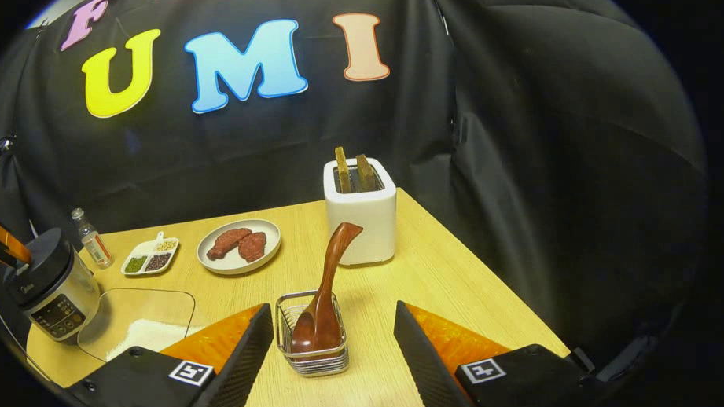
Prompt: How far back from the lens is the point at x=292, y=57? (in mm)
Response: 621 millimeters.

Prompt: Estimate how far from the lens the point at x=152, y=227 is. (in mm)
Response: 610 millimeters.

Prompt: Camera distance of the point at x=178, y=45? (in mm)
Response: 446 millimeters.

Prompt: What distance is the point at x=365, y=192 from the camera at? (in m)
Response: 0.407 meters.

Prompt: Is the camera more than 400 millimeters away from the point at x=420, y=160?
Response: Yes.

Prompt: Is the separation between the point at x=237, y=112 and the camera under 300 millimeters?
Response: No.

